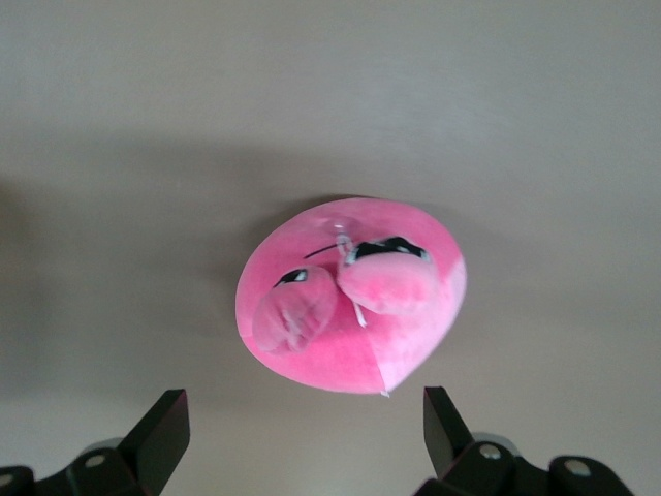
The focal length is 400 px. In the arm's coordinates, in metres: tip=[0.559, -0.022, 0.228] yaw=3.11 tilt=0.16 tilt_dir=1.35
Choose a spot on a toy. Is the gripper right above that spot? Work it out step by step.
Toy: pixel (351, 293)
Where the gripper would land: (325, 248)
Gap right in the picture ≈ 0.019 m
Gap up in the picture ≈ 0.019 m, ignoring height (the point only appears below the landing spot because of the viewpoint)
Picture right, in the arm's axes = (cos(yaw), sin(yaw)) = (cos(3.11), sin(3.11)) = (-1.000, 0.032)
Picture up, in the arm's axes = (-sin(yaw), cos(yaw)) = (-0.032, -1.000)
Move = gap right · picture right + gap up · picture up = 0.019 · (-1.000, 0.032) + 0.019 · (-0.032, -1.000) = (-0.020, -0.018) m
New position = tip + move = (0.559, -0.022) + (-0.020, -0.018) = (0.539, -0.040) m
Length of the move = √((-0.020)² + (-0.018)²) = 0.027 m
Lined up (within 0.02 m)? 0.027 ≥ 0.02, so no
